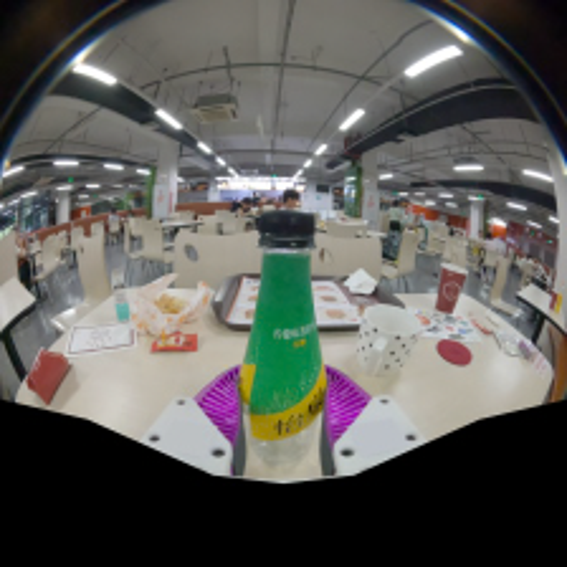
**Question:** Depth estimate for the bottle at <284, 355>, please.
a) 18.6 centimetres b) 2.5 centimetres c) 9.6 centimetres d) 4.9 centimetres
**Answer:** c

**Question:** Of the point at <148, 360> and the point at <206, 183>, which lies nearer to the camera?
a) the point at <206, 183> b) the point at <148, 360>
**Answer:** b

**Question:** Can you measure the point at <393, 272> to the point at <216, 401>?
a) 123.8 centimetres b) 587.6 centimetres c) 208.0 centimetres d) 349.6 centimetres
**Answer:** c

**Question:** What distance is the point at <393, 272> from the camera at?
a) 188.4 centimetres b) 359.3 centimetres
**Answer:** a

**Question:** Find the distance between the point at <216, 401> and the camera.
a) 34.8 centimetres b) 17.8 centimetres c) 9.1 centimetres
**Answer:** c

